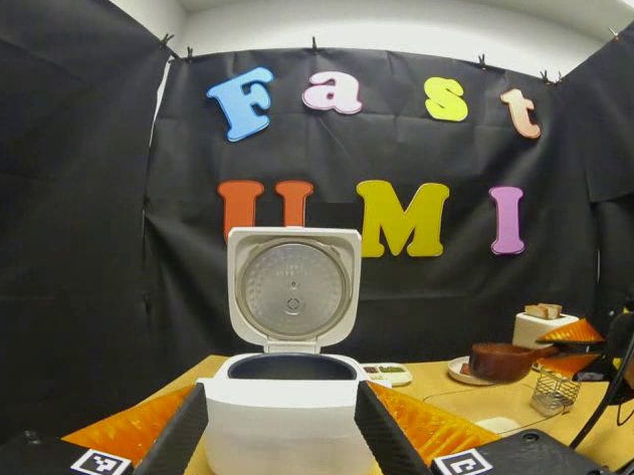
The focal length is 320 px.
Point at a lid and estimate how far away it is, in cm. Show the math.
Pixel: (292, 264)
Edge pixels: (228, 289), (358, 289)
Span in the image = 358 - 228 = 130 px
Actual span ≈ 23.4 cm
Distance = focal length × actual span / span in the image = 320 × 23.4 / 130 = 57.6 cm
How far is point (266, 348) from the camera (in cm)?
57.9
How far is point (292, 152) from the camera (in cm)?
111.8
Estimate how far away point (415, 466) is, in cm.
7.0
